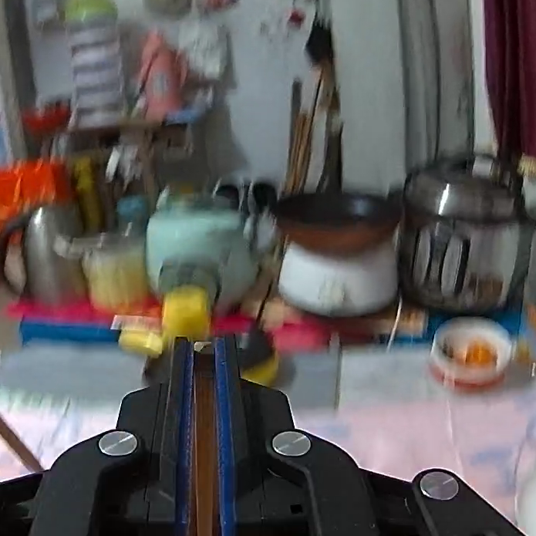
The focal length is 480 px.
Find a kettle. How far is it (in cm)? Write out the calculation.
Pixel: (52, 278)
Opposite edges: (37, 206), (42, 303)
Size in the image = sqrt((42 - 37)^2 + (303 - 206)^2) = 97 px
Real size ≈ 21.9 cm
Depth = focal length * real size / size in the image = 480 * 21.9 / 97 = 108.4 cm
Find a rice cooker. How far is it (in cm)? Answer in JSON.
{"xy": [464, 254], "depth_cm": 72.9}
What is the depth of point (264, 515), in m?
0.065
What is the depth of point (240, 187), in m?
2.335
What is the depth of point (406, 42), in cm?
189.8
